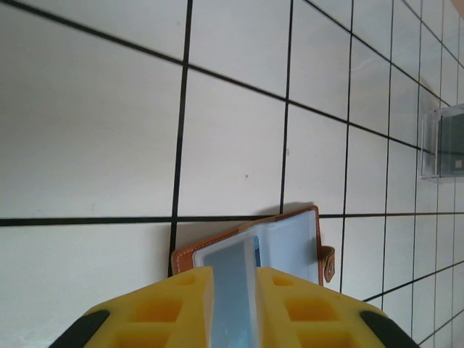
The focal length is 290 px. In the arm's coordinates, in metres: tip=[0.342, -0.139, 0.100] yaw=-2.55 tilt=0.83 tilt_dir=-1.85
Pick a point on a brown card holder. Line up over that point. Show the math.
Brown card holder: pixel (183, 257)
Going straight down, the gripper lands at: (132, 239)
Error right in the picture ≈ 0.025 m
Error up in the picture ≈ -0.012 m
Picture right, in the arm's axes = (cos(yaw), sin(yaw)) = (cos(-2.55), sin(-2.55)) = (-0.830, -0.558)
Picture up, in the arm's axes = (-sin(yaw), cos(yaw)) = (0.558, -0.830)
Move = error right × picture right + error up × picture up = 0.025 × (-0.830, -0.558) + (-0.012) × (0.558, -0.830) = (-0.027, -0.004) m
New position = tip + move = (0.342, -0.139) + (-0.027, -0.004) = (0.315, -0.143) m
Distance to move = √((-0.027)² + (-0.004)²) = 0.027 m
Already lined up (within 0.02 m)? 0.027 ≥ 0.02, so no
